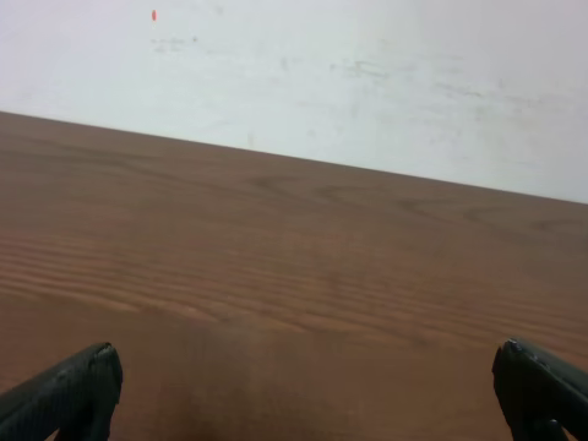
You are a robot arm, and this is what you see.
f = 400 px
camera-to-point at x=442, y=387 distance: 0.294 metres
dist the point at x=126, y=124 to the point at x=216, y=131: 0.133 metres
closer to camera (the point at x=126, y=124 vs the point at x=159, y=410): the point at x=159, y=410
the point at x=216, y=131 or the point at x=263, y=337 farther away: the point at x=216, y=131
the point at x=297, y=379 range from camera: 0.284 metres
dist the point at x=297, y=379 to the point at x=263, y=337: 0.044 metres
the point at x=584, y=79 camera depth: 0.528 metres
real distance the point at x=159, y=410 to the point at x=584, y=79: 0.641 metres
